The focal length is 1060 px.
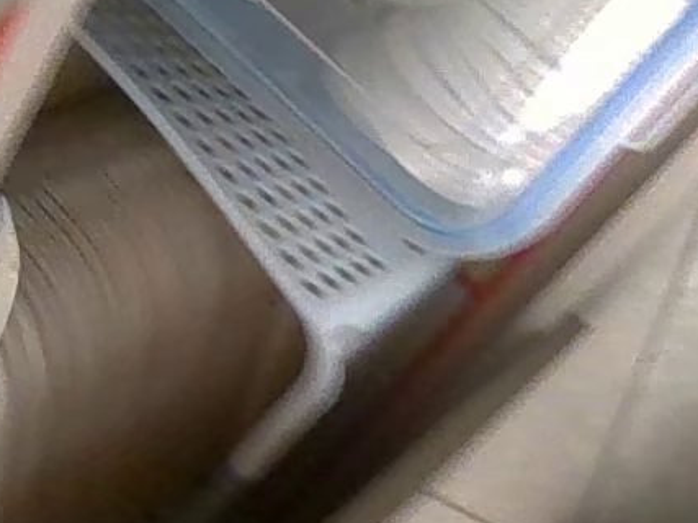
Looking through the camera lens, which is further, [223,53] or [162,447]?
[162,447]

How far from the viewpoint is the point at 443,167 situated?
1.267ft

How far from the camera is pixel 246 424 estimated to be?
602 millimetres

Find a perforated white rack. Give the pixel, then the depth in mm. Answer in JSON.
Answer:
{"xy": [252, 170], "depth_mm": 501}

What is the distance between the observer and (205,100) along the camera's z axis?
51.5 centimetres

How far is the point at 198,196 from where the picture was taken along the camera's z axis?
1.595 ft

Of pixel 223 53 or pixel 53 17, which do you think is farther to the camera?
pixel 223 53

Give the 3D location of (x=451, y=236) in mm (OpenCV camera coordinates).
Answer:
(38, -9, 388)

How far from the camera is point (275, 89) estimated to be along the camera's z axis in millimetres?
411

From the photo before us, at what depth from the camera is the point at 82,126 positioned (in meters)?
0.48

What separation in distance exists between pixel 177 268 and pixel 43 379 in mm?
88

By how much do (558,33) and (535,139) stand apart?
36 millimetres

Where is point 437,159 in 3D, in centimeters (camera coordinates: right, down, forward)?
(3.2, -3.7, 38.6)

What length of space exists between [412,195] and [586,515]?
41.1cm

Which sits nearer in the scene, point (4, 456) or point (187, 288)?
point (4, 456)

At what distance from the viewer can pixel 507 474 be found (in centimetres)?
74.5

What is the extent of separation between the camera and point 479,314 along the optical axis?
0.62 metres

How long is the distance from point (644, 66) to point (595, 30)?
21 millimetres
